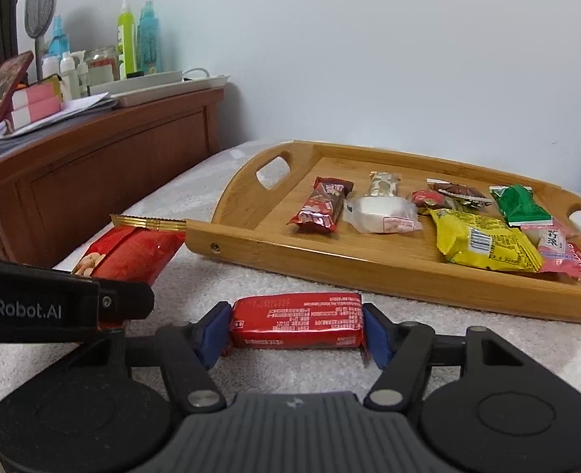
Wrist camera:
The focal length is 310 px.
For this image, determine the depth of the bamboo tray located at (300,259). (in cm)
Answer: approximately 19.2 cm
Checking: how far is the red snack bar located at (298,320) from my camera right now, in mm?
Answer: approximately 134 mm
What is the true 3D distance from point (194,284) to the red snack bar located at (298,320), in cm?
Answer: approximately 10.1 cm
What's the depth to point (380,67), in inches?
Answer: approximately 20.4 in
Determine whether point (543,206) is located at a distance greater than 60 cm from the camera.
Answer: nope
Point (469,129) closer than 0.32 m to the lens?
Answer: nope
